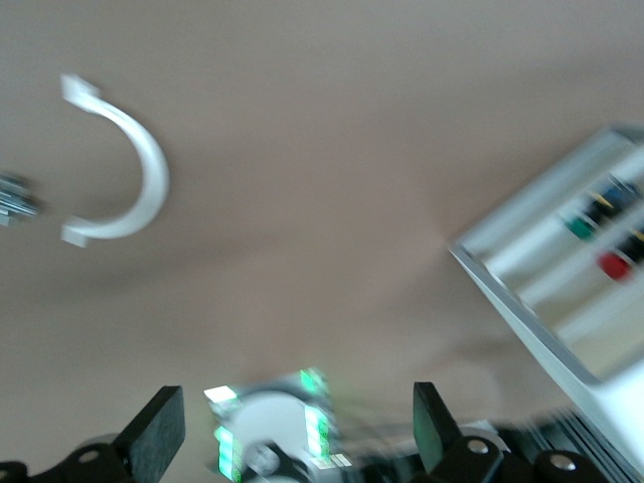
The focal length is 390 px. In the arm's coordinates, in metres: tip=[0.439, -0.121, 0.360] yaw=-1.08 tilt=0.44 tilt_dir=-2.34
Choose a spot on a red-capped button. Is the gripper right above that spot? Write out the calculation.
Red-capped button: pixel (616, 267)
Going straight down, the gripper lands at: (271, 154)
Gap right in the picture ≈ 0.356 m
Gap up in the picture ≈ -0.096 m
Picture right, in the arm's axes = (cos(yaw), sin(yaw)) = (cos(-1.08), sin(-1.08)) = (0.471, -0.882)
Picture up, in the arm's axes = (-sin(yaw), cos(yaw)) = (0.882, 0.471)
Move = gap right * picture right + gap up * picture up = 0.356 * (0.471, -0.882) + (-0.096) * (0.882, 0.471) = (0.083, -0.359) m
New position = tip + move = (0.439, -0.121) + (0.083, -0.359) = (0.522, -0.480) m
Distance to move = sqrt(0.083^2 + (-0.359)^2) = 0.368 m
Lined up (within 0.02 m)? 0.368 >= 0.02, so no
